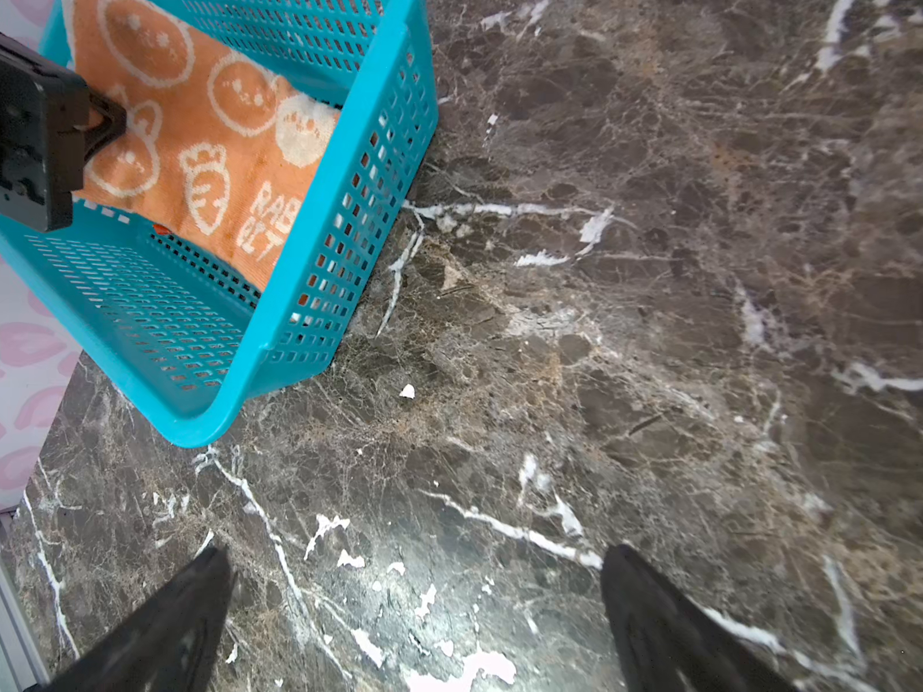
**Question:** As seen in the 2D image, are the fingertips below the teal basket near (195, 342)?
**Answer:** Yes.

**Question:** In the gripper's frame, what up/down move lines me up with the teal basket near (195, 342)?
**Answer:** The TCP, moving up or down in the gripper's own frame to center on the teal basket near (195, 342), needs to go 27 millimeters down.

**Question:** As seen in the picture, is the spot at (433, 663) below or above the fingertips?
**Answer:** In the picture, the spot at (433, 663) is below the fingertips.

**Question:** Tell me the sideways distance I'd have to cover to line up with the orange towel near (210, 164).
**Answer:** Probably 141 millimeters to the left.

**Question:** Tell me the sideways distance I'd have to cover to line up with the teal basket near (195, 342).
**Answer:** Probably 144 millimeters to the left.

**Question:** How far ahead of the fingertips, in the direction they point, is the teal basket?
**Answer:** About 173 millimeters along the axis.

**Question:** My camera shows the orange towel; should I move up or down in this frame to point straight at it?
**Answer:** It has to go up to point at the orange towel.

